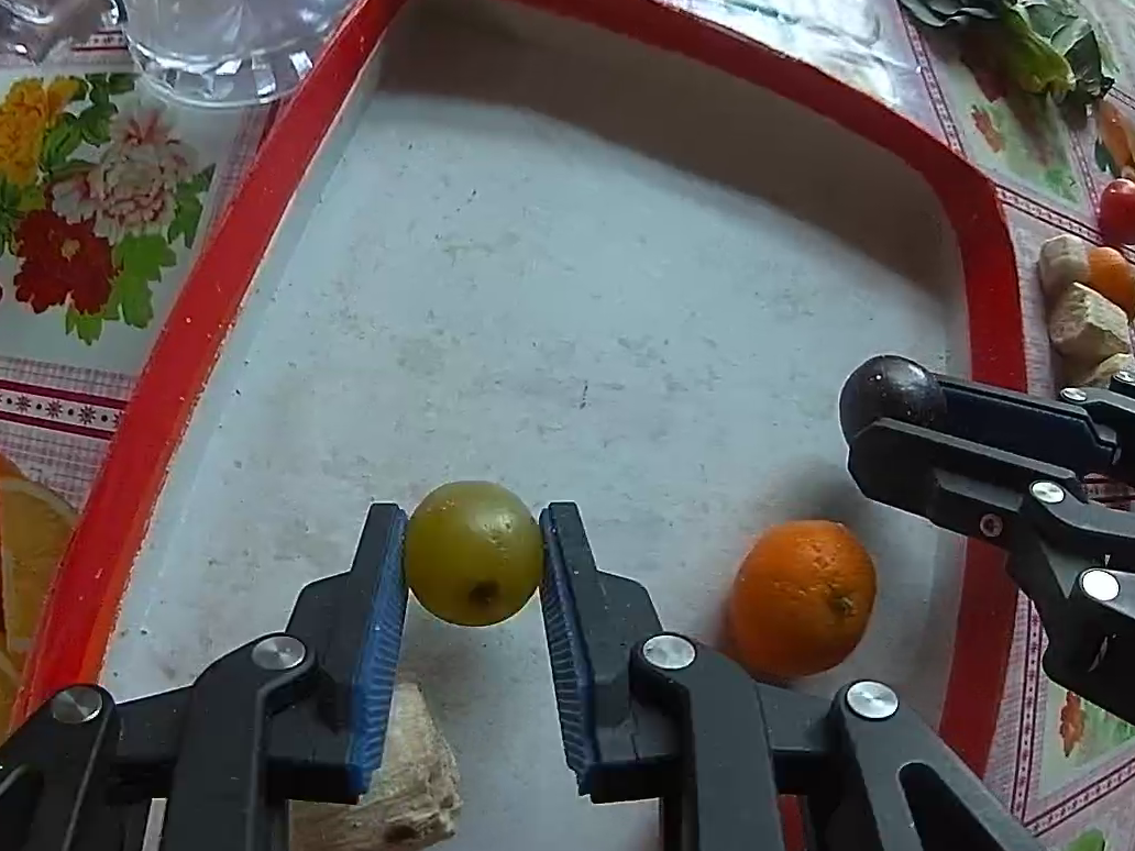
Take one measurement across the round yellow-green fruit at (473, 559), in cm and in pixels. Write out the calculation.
Actual span ≈ 2.5 cm
Edges: (473, 482), (473, 627)
Span in the image = 627 - 482 = 145 px
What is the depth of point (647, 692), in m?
0.074
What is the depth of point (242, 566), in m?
0.134
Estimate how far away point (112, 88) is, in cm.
17.6
